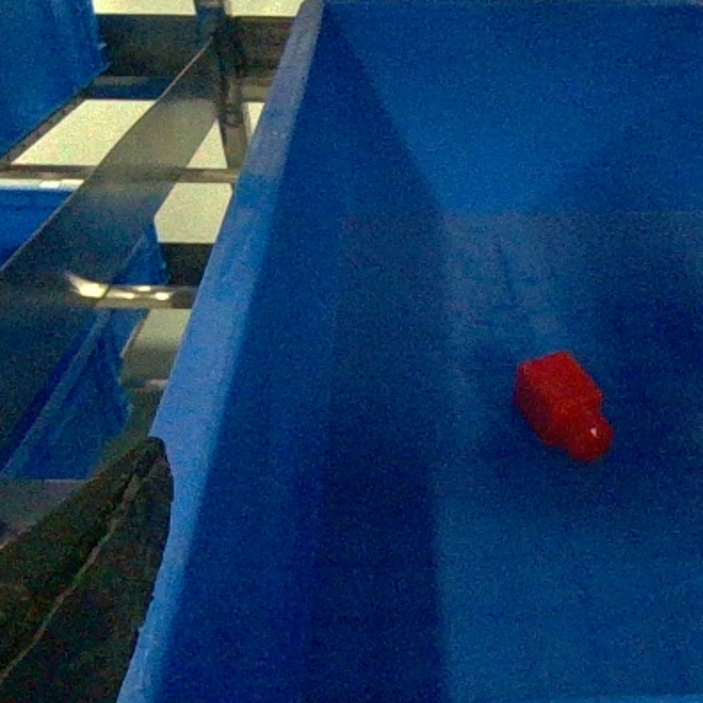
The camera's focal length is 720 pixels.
(1) Where does the red block at 560,407 sit, left or right, with respect to the gripper?
Solution: right
(2) Along the approach vector, what's the offset from the TCP to the red block at 560,407? [centimetres] Roughly is fine. Leave out the unit.
Solution: 22
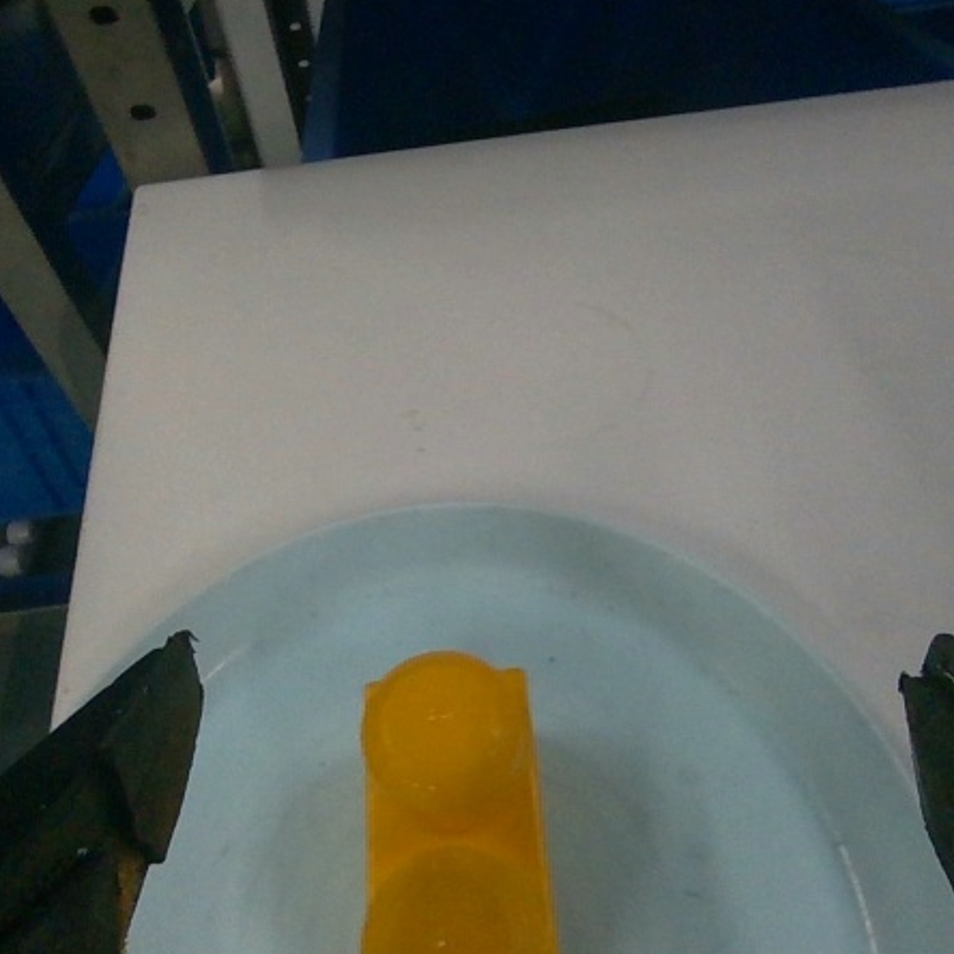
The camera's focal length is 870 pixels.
(3) Where does the single yellow block at 452,821 sit, left or right, with respect to the gripper?
Solution: left
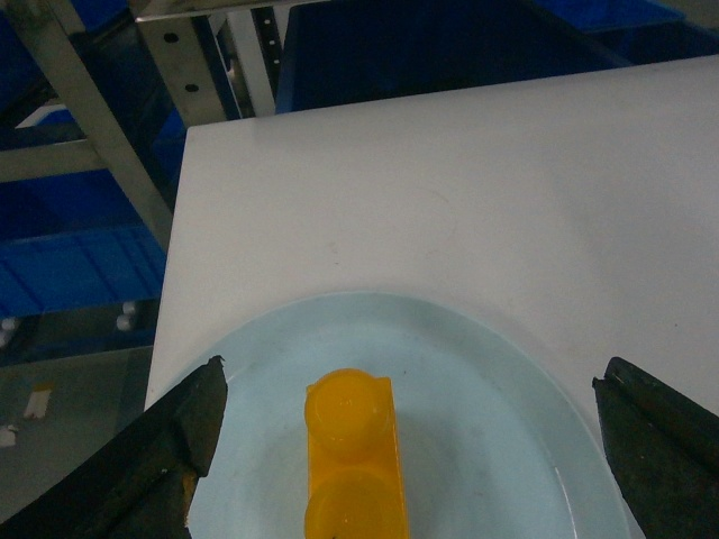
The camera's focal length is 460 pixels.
(4) Where does the yellow block at 351,456 sit, left or right, with respect to the gripper?
Solution: left
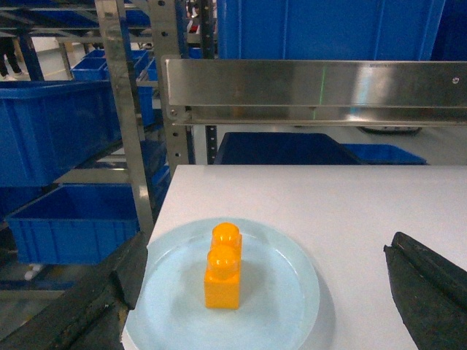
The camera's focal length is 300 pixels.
(5) Where does the orange-yellow block at 221,277 sit, left or right, with respect to the gripper?
Solution: left
